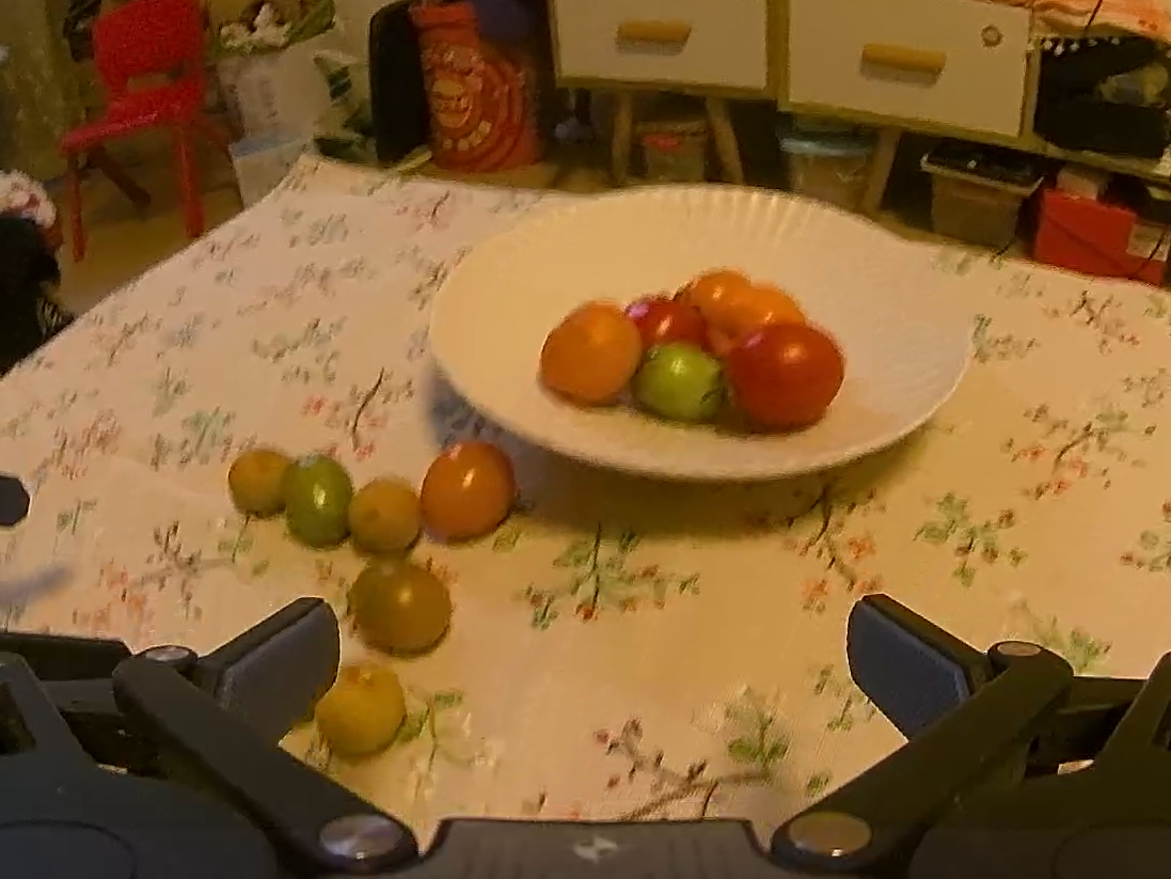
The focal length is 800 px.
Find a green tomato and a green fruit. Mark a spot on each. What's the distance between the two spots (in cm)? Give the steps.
Green tomato: pixel (679, 383), depth ≈ 27.5 cm
Green fruit: pixel (317, 485), depth ≈ 26.5 cm
Offset in the image plane ≈ 13.1 cm
Depth offset = 27.5 − 26.5 = 1.0 cm
Total distance = √(offset in the image plane² + depth offset²) = √(13.1² + 1.0²) = 13.1 cm
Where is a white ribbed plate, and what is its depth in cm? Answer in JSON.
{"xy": [863, 282], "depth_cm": 33.1}
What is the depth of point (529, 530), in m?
0.27
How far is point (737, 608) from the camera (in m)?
0.23
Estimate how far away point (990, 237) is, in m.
1.10
